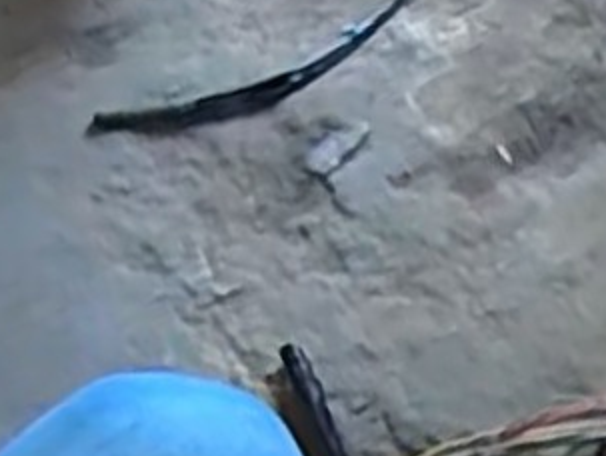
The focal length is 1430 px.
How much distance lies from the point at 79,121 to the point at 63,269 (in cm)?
11.9

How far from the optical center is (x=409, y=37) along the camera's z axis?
105.1cm

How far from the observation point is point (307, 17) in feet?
3.507

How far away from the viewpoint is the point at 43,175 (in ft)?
3.183

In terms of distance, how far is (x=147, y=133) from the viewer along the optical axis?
3.256ft

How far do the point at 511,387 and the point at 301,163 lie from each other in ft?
0.719

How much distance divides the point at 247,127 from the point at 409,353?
20.9cm

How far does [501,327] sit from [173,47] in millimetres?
322

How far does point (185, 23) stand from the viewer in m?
1.058

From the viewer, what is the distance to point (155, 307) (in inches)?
35.82

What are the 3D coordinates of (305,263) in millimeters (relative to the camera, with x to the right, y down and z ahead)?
(1, 23, 939)

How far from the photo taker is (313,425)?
2.855 ft

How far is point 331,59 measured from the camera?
1040 millimetres

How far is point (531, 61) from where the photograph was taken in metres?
1.034

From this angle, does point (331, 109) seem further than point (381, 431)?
Yes

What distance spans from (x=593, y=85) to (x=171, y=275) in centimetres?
33.6

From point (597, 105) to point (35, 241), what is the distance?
1.311 feet

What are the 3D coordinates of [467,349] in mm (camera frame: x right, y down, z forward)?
(103, 76, 899)

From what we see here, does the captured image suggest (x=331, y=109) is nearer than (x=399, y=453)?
No

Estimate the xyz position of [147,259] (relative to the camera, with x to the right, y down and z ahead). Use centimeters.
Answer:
(-9.9, 2.0, 92.5)
